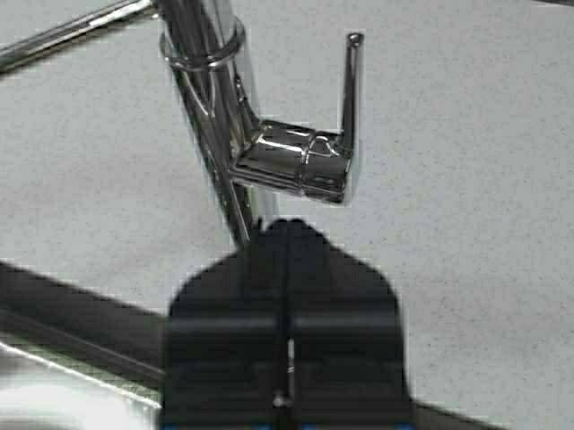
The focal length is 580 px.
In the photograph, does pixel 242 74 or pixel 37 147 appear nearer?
pixel 242 74

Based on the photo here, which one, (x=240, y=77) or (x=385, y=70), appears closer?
(x=240, y=77)

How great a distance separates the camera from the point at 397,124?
1.839 feet

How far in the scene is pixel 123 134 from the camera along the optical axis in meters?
0.572

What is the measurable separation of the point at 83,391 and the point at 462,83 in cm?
50.5

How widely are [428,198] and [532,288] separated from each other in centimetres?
11.5

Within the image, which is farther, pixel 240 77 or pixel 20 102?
pixel 20 102

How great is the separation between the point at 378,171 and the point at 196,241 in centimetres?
17.4

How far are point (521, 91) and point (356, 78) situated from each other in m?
0.378

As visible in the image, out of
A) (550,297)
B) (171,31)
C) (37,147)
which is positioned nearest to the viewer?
(171,31)

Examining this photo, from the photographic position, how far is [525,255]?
470 mm

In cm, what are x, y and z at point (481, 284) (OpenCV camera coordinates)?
(13.5, 6.5, 45.7)

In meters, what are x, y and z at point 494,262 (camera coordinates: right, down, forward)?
(0.149, 0.048, 0.468)

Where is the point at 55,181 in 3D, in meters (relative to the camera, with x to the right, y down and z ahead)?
(-0.241, -0.020, 0.544)

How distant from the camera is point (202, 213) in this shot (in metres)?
0.511

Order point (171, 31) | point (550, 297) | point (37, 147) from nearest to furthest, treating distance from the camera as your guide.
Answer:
point (171, 31)
point (550, 297)
point (37, 147)

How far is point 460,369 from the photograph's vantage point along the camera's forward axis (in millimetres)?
419

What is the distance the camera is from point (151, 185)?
20.98 inches

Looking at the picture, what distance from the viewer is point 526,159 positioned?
0.526 m

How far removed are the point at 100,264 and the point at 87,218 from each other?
2.08 inches

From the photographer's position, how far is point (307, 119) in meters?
0.570

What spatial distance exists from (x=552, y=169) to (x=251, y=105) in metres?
0.340

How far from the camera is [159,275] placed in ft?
1.571
